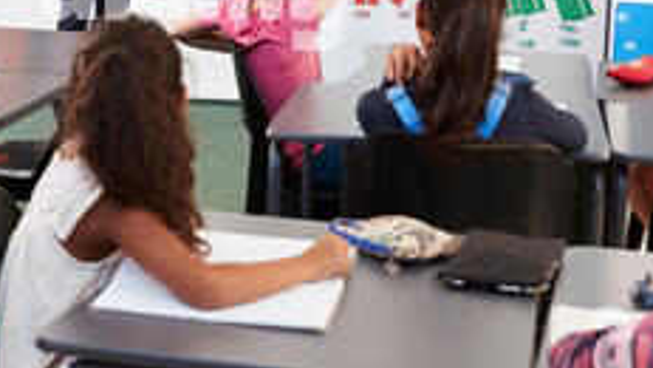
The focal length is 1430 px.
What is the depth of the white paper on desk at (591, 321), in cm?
181.7
